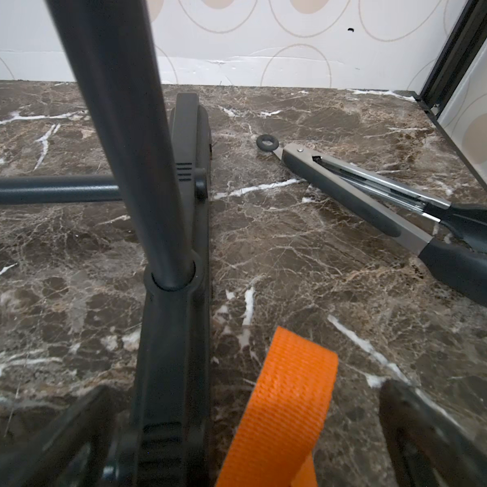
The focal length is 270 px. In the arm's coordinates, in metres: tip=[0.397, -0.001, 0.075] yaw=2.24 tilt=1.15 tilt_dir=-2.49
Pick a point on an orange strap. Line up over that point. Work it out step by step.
Orange strap: at (284, 404)
Spot straight below the gripper: (248, 397)
Offset right in the picture: about 0.012 m
Offset up in the picture: about -0.003 m
Picture right, in the arm's axes = (cos(yaw), sin(yaw)) = (cos(2.24), sin(2.24)) = (-0.620, 0.784)
Picture up, in the arm's axes = (-sin(yaw), cos(yaw)) = (-0.784, -0.620)
Move = offset right * picture right + offset up * picture up = 0.012 * (-0.620, 0.784) + (-0.003) * (-0.784, -0.620) = (-0.005, 0.011) m
Goal = tip + move = (0.397, -0.001) + (-0.005, 0.011) = (0.392, 0.010) m
Length of the move = sqrt((-0.005)^2 + 0.011^2) = 0.012 m
Lined up to begin with (within 0.02 m)? 0.012 < 0.02, so yes
